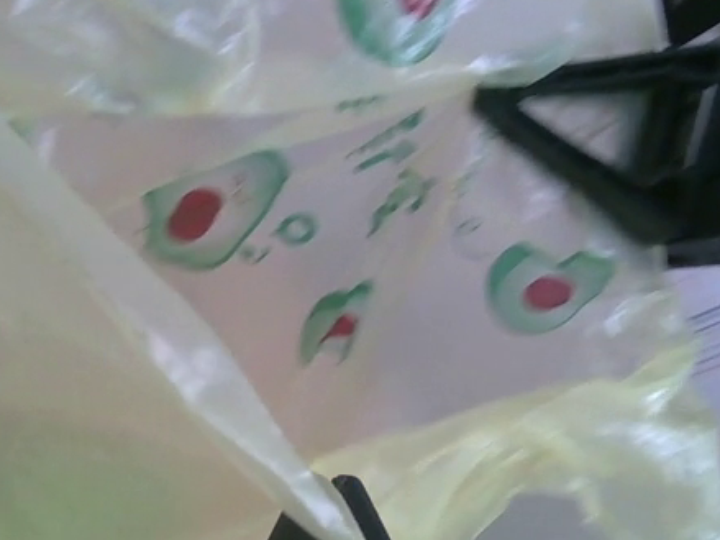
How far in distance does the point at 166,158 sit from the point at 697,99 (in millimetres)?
189

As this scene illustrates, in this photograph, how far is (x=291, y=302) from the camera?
0.858 ft

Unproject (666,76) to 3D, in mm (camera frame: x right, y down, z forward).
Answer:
(97, -62, 210)

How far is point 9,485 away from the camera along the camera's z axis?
0.252m

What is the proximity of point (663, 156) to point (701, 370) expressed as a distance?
408 mm

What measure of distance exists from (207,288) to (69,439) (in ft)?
0.275

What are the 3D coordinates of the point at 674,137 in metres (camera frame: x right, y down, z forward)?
(0.100, -0.042, 0.210)

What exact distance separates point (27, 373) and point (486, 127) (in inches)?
7.74

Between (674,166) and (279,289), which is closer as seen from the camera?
(674,166)

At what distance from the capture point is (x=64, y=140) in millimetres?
249

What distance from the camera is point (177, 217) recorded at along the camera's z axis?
0.841 ft

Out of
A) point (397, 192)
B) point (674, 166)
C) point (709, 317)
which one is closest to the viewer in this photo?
point (674, 166)

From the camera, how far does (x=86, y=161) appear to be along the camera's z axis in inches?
9.87

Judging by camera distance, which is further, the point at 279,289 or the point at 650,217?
the point at 279,289

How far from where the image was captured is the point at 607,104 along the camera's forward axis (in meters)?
0.222

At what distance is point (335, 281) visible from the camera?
0.846 ft

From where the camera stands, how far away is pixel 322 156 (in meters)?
0.247

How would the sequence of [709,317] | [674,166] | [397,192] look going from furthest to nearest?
[709,317]
[397,192]
[674,166]

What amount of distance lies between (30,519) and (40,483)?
0.016 m

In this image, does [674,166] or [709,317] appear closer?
[674,166]

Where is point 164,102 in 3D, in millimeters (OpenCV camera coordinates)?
(-77, -66, 248)

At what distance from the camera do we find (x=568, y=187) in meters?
0.224

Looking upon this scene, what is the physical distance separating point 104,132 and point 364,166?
105mm
